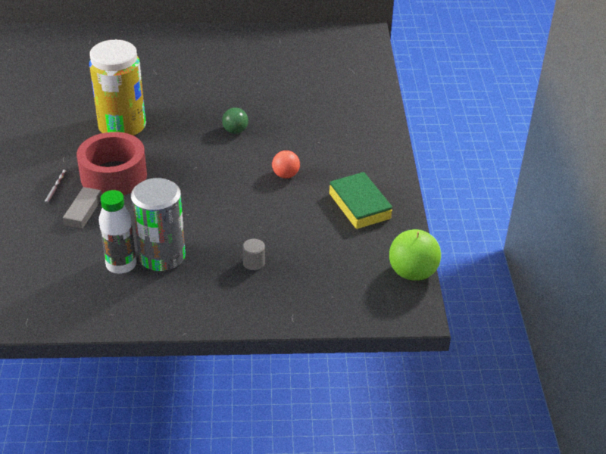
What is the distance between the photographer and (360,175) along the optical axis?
1534 millimetres

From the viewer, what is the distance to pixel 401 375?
2078mm

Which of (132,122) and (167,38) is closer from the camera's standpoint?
(132,122)

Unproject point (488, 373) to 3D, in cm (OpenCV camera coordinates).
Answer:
(38.8, 30.7, 208.7)

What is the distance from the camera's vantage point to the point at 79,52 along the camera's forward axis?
1.826 meters

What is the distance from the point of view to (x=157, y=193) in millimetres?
1340

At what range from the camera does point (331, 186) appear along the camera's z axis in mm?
1520

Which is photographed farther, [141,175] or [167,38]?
[167,38]

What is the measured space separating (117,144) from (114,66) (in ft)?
0.398

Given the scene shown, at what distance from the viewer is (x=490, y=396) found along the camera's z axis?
204.2 cm

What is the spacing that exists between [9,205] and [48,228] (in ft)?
0.282

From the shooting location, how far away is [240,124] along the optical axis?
1622 millimetres

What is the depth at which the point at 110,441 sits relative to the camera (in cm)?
194.0

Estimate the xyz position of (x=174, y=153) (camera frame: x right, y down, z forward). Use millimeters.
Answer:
(-207, -118, 1605)

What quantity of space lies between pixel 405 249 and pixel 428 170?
1.262 m

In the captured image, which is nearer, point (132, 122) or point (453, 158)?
point (132, 122)

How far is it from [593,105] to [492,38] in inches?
55.94
